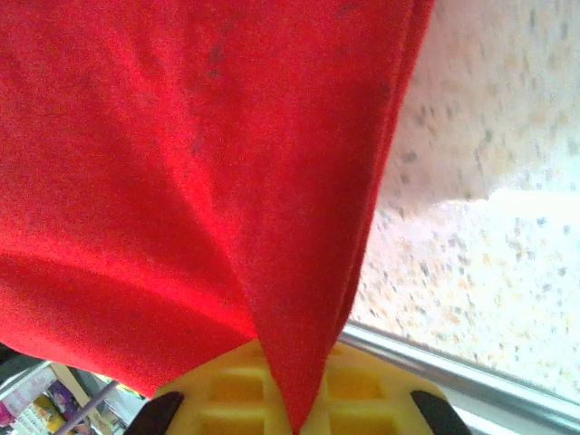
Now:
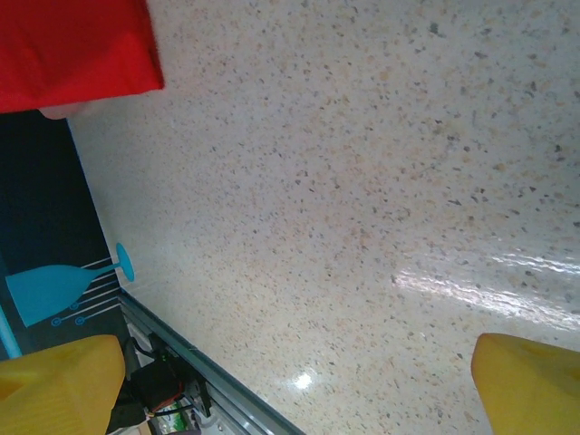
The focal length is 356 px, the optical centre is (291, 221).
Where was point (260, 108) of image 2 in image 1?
out of view
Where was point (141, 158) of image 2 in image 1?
out of view
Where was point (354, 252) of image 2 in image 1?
out of view
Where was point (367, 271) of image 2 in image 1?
out of view
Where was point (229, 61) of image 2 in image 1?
out of view
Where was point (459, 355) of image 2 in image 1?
out of view
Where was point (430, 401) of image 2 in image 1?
out of view
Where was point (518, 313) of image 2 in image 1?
out of view
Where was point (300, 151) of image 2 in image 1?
out of view
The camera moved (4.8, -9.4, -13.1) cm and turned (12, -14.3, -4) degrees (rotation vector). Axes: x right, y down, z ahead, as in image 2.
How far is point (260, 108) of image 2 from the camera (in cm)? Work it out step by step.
Same point in image 1: out of view, so can't triangulate
Depth ≈ 22.5 cm
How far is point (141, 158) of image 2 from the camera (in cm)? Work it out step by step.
Same point in image 1: out of view, so can't triangulate
Depth ≈ 41.4 cm
